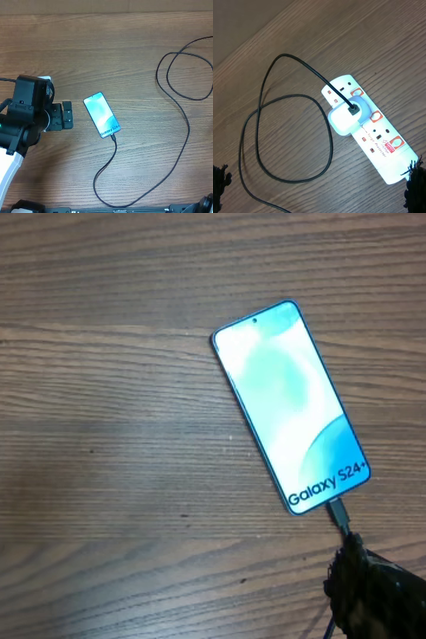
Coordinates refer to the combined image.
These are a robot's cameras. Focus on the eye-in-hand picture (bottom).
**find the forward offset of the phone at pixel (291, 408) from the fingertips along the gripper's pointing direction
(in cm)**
20.3

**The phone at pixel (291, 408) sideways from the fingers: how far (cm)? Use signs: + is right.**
10.4

